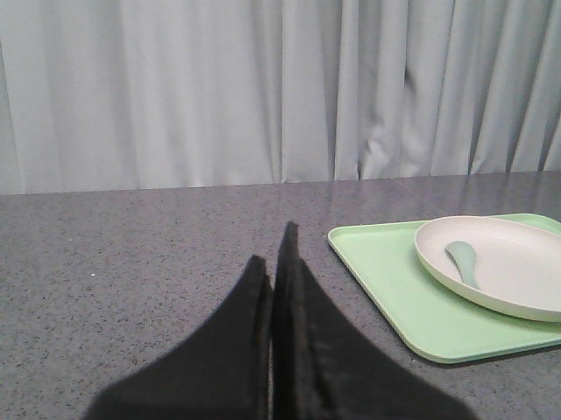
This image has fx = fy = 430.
Q1. In this picture, how far from the camera is the tray @ (387, 280) (metres)?
A1. 0.508

Q2. Check: point (394, 304) nearer than 0.7 metres to camera? Answer yes or no.
A2. yes

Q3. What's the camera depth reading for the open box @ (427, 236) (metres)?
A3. not in the image

Q4. What depth would a depth sensor at the camera report for point (406, 164) (metres)?
A4. 0.893

